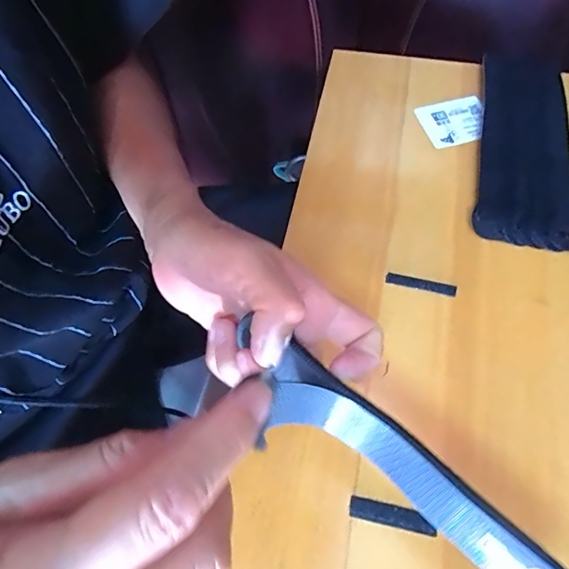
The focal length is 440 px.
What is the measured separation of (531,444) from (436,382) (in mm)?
62

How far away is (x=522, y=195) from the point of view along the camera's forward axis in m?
0.329

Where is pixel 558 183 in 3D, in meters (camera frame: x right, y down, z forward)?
(0.208, -0.076, 0.335)

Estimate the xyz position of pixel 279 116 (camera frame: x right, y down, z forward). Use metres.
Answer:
(-0.008, -0.265, 0.697)

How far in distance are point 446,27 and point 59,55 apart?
47.6 centimetres

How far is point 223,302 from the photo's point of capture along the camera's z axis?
0.234m

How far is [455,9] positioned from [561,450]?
0.495 metres

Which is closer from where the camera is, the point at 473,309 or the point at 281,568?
the point at 281,568

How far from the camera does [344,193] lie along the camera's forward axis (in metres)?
0.347

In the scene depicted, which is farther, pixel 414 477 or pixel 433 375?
pixel 433 375

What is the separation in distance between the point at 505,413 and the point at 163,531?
229 mm

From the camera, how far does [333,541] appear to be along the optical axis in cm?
23.6

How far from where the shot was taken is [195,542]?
0.125 metres

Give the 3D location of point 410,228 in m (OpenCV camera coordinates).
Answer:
(0.094, -0.042, 0.328)

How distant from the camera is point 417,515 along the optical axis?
23.7 centimetres

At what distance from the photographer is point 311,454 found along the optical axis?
0.840 ft

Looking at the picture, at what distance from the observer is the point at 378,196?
0.345 meters

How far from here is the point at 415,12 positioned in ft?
1.669

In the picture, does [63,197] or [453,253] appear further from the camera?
[453,253]

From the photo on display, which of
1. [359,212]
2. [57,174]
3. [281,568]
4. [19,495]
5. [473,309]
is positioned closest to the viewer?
[19,495]

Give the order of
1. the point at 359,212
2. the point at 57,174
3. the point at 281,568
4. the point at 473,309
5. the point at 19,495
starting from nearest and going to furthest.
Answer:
the point at 19,495 → the point at 281,568 → the point at 57,174 → the point at 473,309 → the point at 359,212

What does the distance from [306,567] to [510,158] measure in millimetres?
323

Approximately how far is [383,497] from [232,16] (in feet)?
2.082
